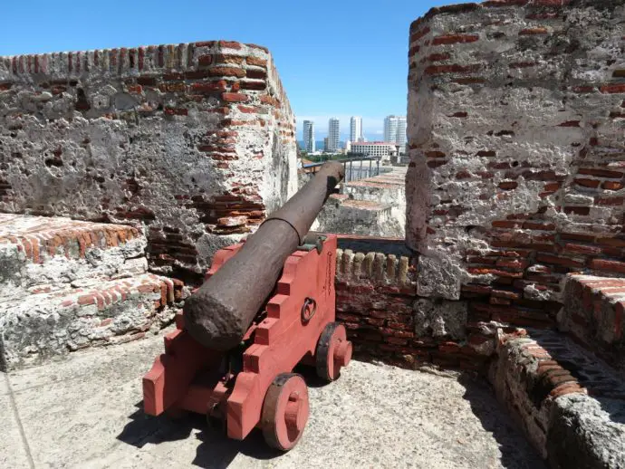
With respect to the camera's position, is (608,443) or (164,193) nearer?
(608,443)

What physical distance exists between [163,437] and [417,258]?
2.19 metres

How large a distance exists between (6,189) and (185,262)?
2168 millimetres

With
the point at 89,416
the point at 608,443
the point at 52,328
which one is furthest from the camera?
the point at 52,328

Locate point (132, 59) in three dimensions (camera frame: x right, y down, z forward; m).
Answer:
(-1.57, -1.53, 4.09)

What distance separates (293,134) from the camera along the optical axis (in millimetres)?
5582

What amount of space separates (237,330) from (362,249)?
1.78 metres

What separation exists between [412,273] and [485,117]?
4.17ft

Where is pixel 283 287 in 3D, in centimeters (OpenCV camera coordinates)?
(-18, 32, 280)

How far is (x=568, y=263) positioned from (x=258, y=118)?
8.78ft

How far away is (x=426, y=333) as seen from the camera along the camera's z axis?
372 cm

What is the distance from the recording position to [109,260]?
166 inches

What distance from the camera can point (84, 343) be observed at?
3.84 meters

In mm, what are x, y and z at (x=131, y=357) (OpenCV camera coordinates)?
(-1476, 1002, 3822)

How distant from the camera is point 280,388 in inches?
101

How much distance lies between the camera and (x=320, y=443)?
281 cm

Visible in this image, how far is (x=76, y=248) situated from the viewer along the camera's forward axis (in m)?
3.96

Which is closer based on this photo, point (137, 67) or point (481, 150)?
point (481, 150)

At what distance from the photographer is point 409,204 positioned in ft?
12.5

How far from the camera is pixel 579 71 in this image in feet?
9.97

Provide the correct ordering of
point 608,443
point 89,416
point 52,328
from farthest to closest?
point 52,328 > point 89,416 > point 608,443

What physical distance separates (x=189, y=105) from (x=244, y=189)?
2.77 feet
